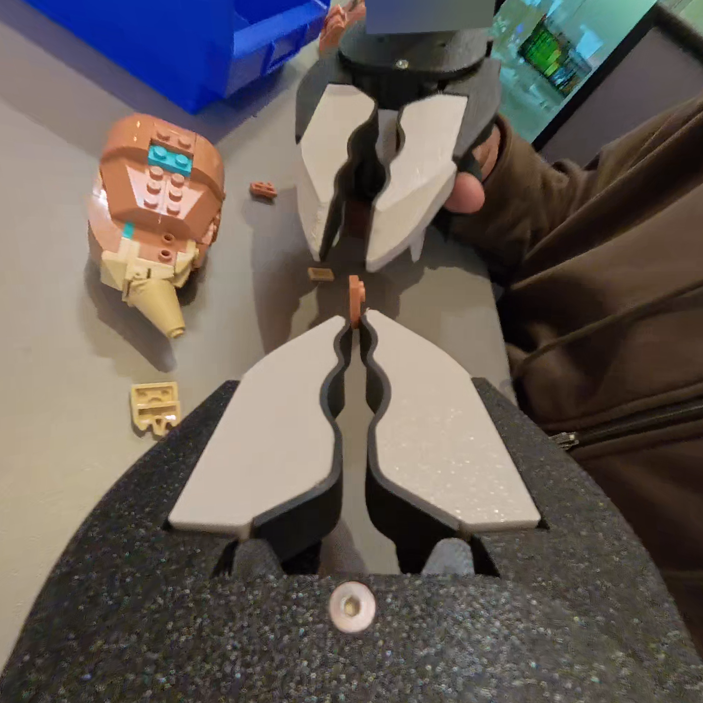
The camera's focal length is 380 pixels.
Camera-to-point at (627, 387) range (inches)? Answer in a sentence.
It's 8.2 inches away.
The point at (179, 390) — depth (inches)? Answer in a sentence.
It's 6.3 inches away.
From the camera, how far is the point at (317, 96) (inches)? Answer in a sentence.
It's 7.0 inches away.
